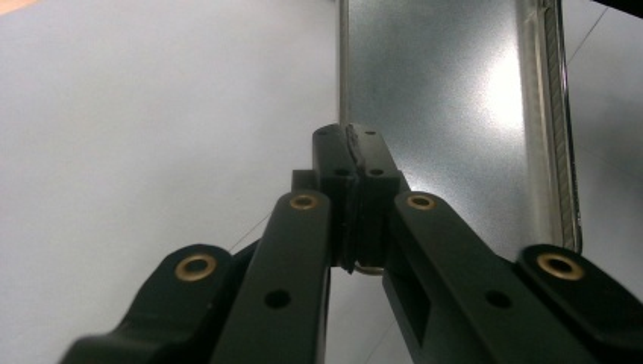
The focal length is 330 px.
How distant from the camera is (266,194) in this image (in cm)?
21.0

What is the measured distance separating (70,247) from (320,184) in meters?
0.171

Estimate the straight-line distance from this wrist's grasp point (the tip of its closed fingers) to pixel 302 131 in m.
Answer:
0.139

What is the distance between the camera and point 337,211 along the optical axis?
88 mm

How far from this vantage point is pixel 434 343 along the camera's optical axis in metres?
0.061

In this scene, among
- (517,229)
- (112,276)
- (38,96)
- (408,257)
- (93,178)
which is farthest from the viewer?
(38,96)

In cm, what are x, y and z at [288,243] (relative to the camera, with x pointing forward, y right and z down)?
(6.6, -0.7, 1.2)

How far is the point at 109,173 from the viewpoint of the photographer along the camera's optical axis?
0.680 ft

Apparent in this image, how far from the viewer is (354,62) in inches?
5.73

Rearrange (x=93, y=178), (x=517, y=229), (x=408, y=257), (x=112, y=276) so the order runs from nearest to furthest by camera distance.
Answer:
1. (x=408, y=257)
2. (x=517, y=229)
3. (x=112, y=276)
4. (x=93, y=178)

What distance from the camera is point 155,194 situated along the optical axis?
0.665 feet

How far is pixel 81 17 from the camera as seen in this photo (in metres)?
0.289

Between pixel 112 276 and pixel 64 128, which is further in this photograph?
pixel 64 128

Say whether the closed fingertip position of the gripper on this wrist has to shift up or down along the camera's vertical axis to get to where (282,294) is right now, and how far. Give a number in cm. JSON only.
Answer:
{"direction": "down", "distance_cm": 2.3}

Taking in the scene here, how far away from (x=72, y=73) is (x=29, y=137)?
65 mm

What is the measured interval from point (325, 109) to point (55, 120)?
19.0 centimetres

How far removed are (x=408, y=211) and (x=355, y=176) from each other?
1.8 centimetres

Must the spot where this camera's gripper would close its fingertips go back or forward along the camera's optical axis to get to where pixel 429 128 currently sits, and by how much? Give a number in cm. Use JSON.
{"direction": "forward", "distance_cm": 3.2}

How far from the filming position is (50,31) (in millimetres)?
276

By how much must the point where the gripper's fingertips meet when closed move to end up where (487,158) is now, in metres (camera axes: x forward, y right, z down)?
(0.030, 0.065, -0.005)

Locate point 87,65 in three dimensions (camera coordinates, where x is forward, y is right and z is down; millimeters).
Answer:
(257, -185, -92)

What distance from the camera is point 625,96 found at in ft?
0.973

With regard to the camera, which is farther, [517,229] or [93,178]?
[93,178]

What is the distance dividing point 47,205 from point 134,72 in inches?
4.79

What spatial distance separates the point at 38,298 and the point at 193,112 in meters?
0.142

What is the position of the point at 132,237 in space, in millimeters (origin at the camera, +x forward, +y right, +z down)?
(186, -108, 31)

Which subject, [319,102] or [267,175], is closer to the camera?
[267,175]
